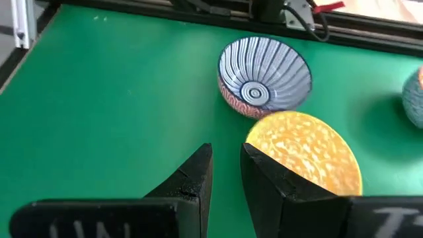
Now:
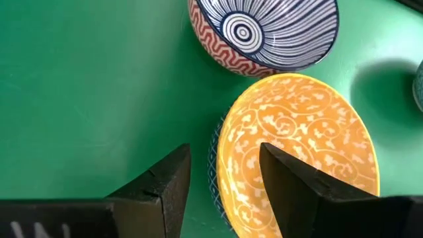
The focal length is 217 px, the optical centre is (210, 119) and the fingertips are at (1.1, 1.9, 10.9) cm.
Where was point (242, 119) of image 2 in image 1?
[261, 146]
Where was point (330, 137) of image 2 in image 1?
[325, 150]
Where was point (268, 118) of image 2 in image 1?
[280, 143]
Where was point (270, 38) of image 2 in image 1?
[273, 93]
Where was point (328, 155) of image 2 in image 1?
[327, 163]
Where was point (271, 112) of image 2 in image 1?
[281, 139]
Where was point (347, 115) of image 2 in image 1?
[329, 132]
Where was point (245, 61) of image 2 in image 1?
[255, 110]
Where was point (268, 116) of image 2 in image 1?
[279, 142]
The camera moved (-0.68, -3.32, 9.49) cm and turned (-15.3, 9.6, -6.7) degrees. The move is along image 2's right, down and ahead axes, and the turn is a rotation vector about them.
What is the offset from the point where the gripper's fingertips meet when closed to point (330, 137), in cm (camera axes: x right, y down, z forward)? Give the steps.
Match in image 1: (325, 150)
Lens distortion: small
Corrected for the turn = (325, 150) rotated by (15.3, -9.6, 6.7) degrees = (280, 102)
Parallax in x = 280 − 330 = -50 px
Pixels from centre = 280 − 210 = 70 px
Depth = (focal length × move right − pixels from centre × move ahead) / parallax = (217 × (-0.68) − 70 × 9.49) / (-50) = (-147.56 − 664.3) / (-50) = -811.86 / (-50) = 16.2 cm
Right of the camera = (x − centre x) × depth / focal length = (330 − 210) × 16.2 / 217 = 9.0 cm
Down from the camera = (y − centre y) × depth / focal length = (137 − 119) × 16.2 / 217 = 1.3 cm
Offset = (right, down, depth) − fingertips = (9.0, 1.3, 16.2) − (1.1, 1.9, 10.9) = (7.9, -0.6, 5.3) cm
If I closed now, would that point be between the fingertips? no
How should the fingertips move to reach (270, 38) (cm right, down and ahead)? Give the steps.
Match in image 1: (273, 93)
Lens distortion: small
Corrected for the turn = (273, 93) rotated by (15.3, -9.6, 6.7) degrees = (244, 39)
Parallax in x = 244 − 270 = -26 px
Pixels from centre = 244 − 210 = 34 px
Depth = (focal length × move right − pixels from centre × move ahead) / parallax = (217 × (-0.68) − 34 × 9.49) / (-26) = (-147.56 − 322.66) / (-26) = -470.22 / (-26) = 18.1 cm
Right of the camera = (x − centre x) × depth / focal length = (270 − 210) × 18.1 / 217 = 5.0 cm
Down from the camera = (y − centre y) × depth / focal length = (38 − 119) × 18.1 / 217 = -6.8 cm
Offset = (right, down, depth) − fingertips = (5.0, -6.8, 18.1) − (1.1, 1.9, 10.9) = (3.9, -8.7, 7.2) cm
If I closed now, would that point be between the fingertips? no
